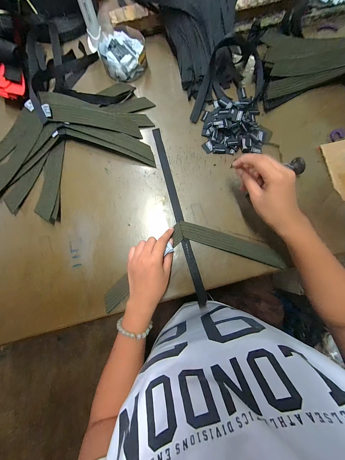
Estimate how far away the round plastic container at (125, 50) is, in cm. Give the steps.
Opposite edges: (122, 25), (122, 82)
Actual size ≈ 12.5 cm
Size in pixels = 82 - 25 = 57 px
Focal length ≈ 180 px
Depth = focal length · actual size / size in pixels = 180 · 12.5 / 57 = 39.5 cm
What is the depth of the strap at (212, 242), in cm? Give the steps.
Opposite edges: (104, 306), (283, 260)
Actual size ≈ 35.7 cm
Size in pixels = √((283 - 104)² + (306 - 260)²) = 185 px
Depth = focal length · actual size / size in pixels = 180 · 35.7 / 185 = 34.7 cm
